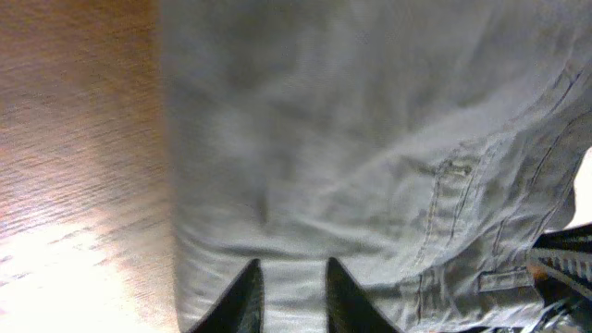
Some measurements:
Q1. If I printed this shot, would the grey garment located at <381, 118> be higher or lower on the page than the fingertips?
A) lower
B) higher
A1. B

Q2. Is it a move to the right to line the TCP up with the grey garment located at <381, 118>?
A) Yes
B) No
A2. A

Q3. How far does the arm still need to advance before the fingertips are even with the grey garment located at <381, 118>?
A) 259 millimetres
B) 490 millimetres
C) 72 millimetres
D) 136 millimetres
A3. C

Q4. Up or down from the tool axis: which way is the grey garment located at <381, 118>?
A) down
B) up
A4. B

